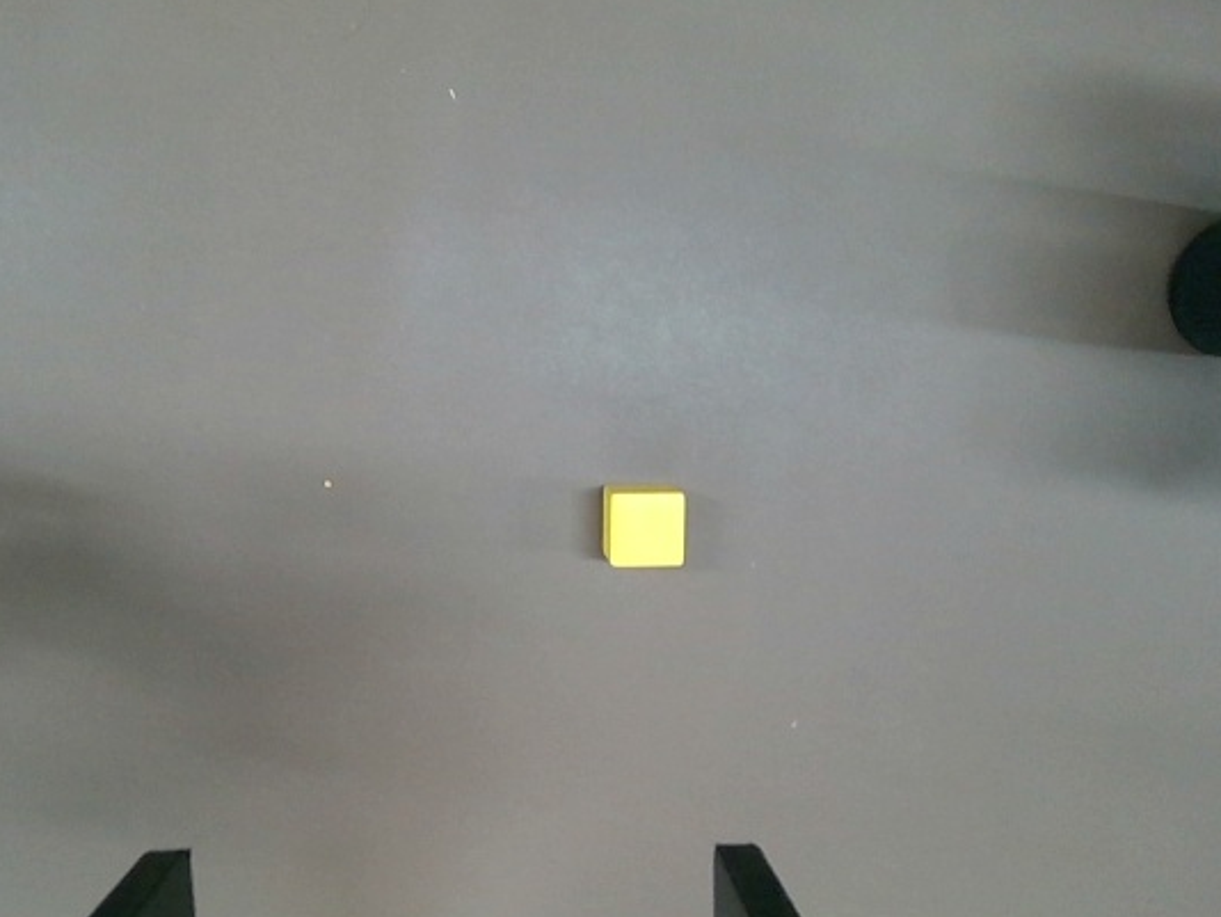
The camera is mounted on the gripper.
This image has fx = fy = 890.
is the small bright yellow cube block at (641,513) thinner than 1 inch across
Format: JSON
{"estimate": false}
